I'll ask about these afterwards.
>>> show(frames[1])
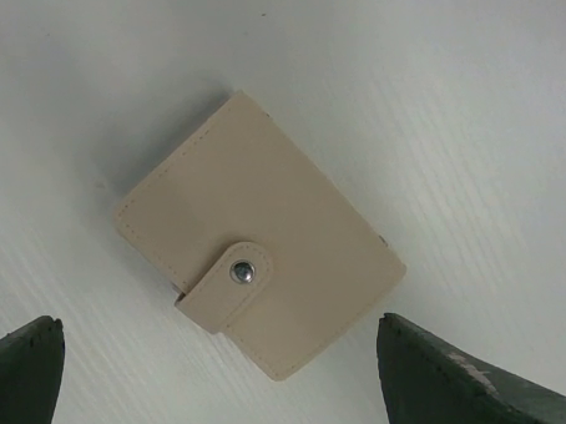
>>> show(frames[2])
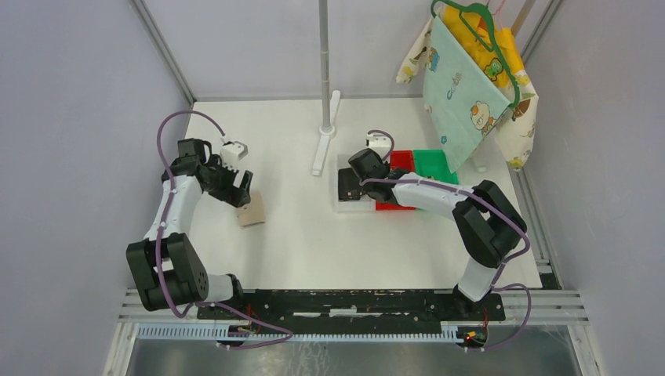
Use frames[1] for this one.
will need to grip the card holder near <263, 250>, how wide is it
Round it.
About 4in.
